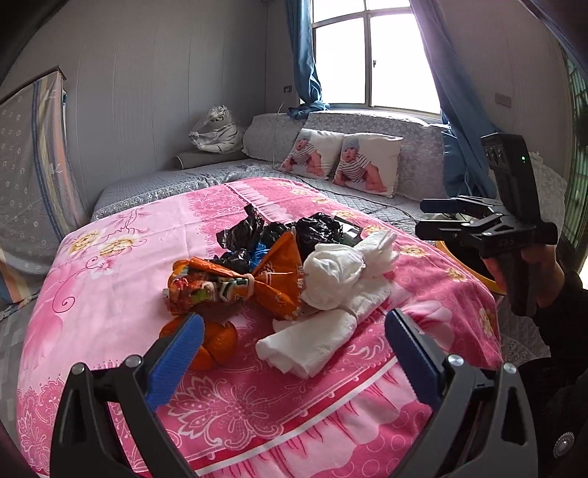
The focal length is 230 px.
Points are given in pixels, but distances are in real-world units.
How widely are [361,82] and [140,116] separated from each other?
6.968 feet

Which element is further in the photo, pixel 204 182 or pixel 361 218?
pixel 204 182

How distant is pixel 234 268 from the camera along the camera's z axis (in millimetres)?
225

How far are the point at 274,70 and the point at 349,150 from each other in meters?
1.837

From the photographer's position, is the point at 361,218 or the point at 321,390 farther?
the point at 361,218

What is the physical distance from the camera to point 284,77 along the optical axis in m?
2.016

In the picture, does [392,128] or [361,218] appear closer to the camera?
[361,218]

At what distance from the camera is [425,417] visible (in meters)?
0.117

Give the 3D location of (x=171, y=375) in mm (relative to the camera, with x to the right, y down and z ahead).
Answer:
(-48, 49, 69)

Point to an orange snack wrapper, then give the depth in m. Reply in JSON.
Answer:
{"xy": [235, 283], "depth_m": 0.184}

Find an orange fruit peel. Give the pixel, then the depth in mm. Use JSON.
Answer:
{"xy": [217, 344], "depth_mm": 164}

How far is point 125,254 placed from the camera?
327 millimetres

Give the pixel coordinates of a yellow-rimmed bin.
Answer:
(474, 274)

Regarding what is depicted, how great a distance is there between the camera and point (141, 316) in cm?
21.7

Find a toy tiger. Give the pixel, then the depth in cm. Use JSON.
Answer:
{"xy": [221, 129], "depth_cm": 197.1}

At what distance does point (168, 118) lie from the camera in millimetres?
1727

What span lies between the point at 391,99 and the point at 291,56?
1.265 meters

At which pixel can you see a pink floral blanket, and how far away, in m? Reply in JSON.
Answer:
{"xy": [110, 294], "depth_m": 0.241}

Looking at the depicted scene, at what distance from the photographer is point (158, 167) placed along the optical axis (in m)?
1.887

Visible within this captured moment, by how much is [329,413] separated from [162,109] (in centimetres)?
252.2

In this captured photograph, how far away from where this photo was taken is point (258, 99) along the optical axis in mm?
2290

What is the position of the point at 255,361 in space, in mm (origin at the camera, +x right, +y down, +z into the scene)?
(-35, 100, 183)
